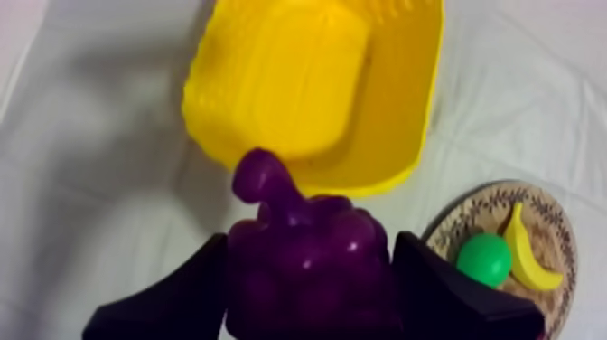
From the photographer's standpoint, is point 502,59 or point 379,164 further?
point 502,59

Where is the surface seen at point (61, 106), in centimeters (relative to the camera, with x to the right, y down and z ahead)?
(-28.5, -7.9, 33.5)

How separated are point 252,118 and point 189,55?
102 mm

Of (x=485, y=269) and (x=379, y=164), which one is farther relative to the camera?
(x=485, y=269)

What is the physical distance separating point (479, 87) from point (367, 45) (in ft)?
0.528

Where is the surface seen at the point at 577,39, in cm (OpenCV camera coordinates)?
(48.0, -23.4, 43.7)

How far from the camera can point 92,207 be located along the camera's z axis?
33.9 centimetres

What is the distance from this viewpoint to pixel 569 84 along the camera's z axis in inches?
16.94

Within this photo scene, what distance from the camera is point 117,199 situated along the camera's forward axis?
1.128 ft

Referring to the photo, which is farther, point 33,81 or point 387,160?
point 33,81

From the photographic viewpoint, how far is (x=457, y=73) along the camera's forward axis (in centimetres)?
40.0

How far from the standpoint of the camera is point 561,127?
0.425 meters

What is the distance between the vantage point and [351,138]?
1.225ft

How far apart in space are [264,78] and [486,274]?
0.327 meters

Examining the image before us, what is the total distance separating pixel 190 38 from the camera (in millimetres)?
358

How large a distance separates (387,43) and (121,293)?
0.410m

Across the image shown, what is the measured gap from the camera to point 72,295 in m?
0.331
